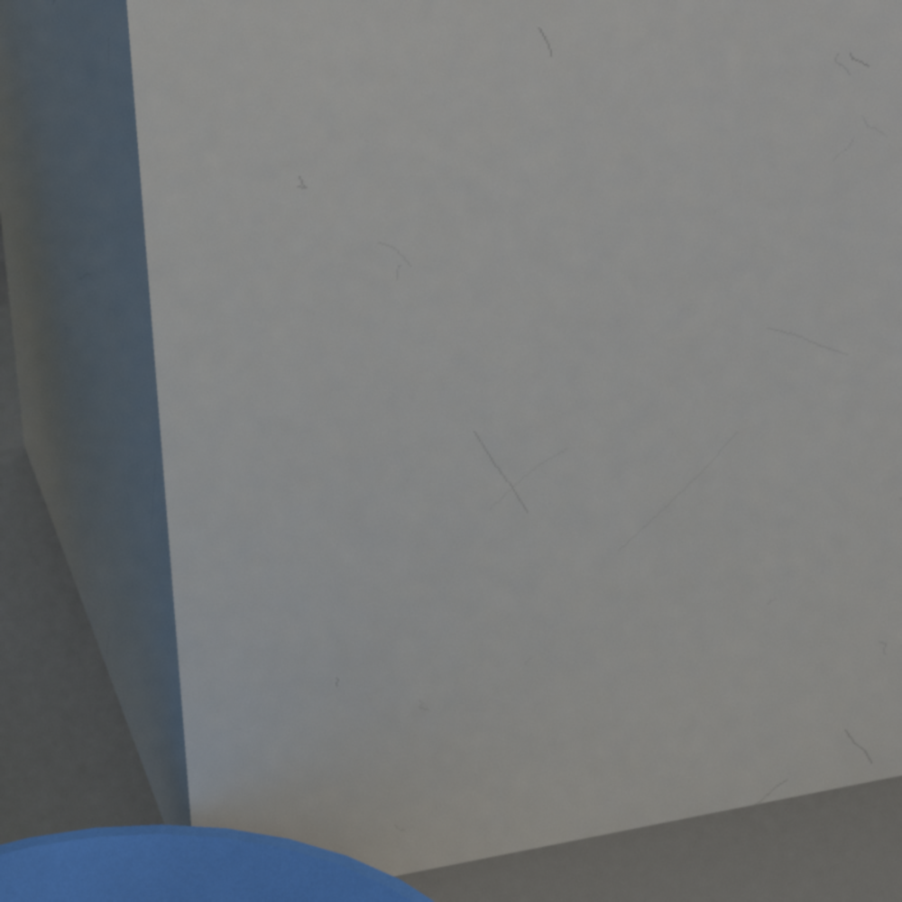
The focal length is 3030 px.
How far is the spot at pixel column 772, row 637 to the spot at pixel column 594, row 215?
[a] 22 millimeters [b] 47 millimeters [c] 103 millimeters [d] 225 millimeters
[c] 103 millimeters
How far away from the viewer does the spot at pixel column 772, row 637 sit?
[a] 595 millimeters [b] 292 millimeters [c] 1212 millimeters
[a] 595 millimeters
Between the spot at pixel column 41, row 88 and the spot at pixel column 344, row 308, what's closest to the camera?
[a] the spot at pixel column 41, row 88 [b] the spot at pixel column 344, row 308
[b] the spot at pixel column 344, row 308
